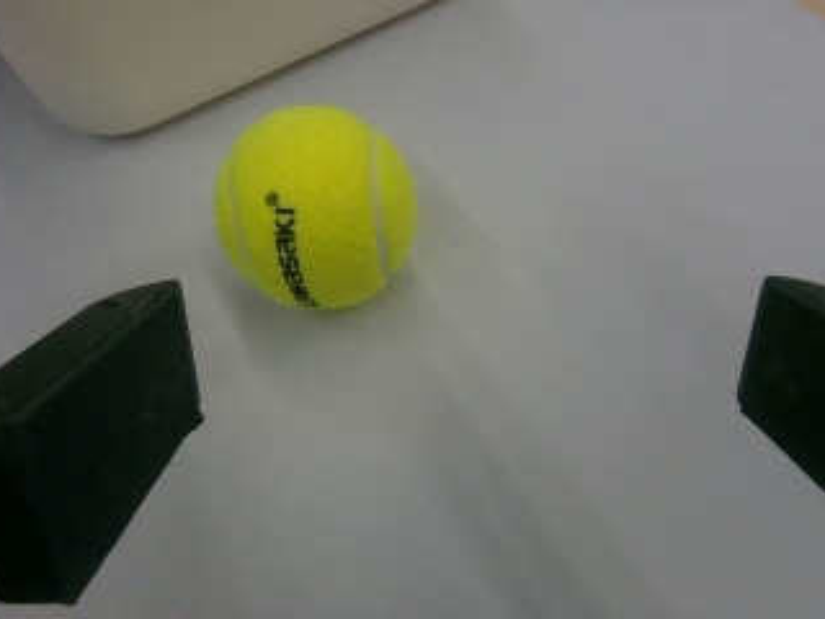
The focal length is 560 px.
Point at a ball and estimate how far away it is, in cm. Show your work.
Position in the image: (315, 205)
Edges: (242, 134), (386, 278)
Span in pixels = √((386 - 242)² + (278 - 134)²) = 204 px
Real span ≈ 6.2 cm
Depth = focal length · real span / span in pixels = 560 · 6.2 / 204 = 17.0 cm
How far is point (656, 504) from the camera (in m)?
0.173
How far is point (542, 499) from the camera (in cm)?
17.4
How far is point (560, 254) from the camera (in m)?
0.222
